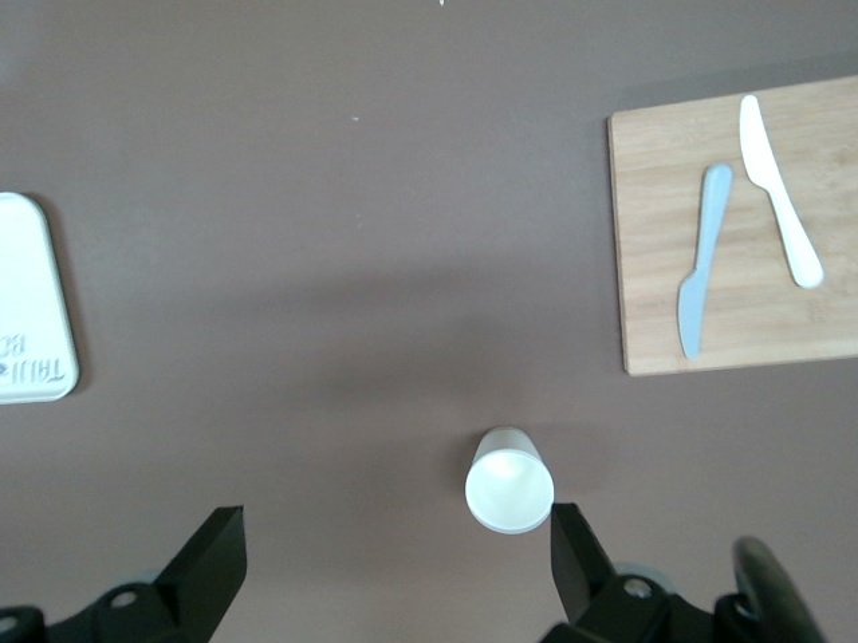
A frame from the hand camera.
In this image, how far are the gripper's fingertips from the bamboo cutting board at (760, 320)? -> 44 cm
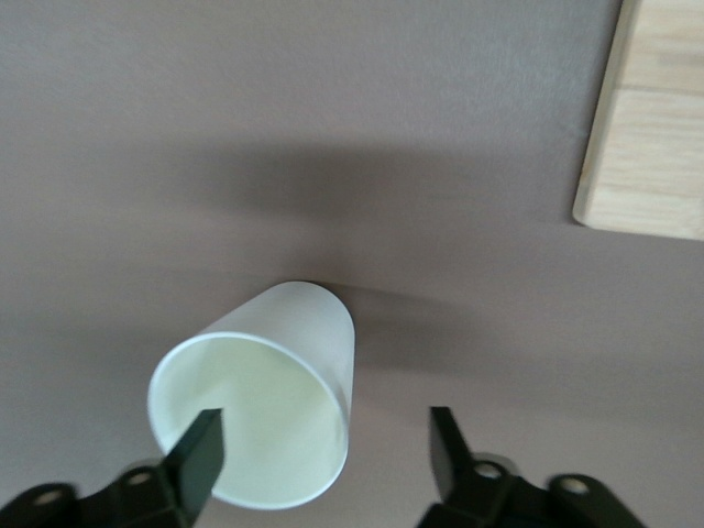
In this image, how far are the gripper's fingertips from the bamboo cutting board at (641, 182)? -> 16 cm
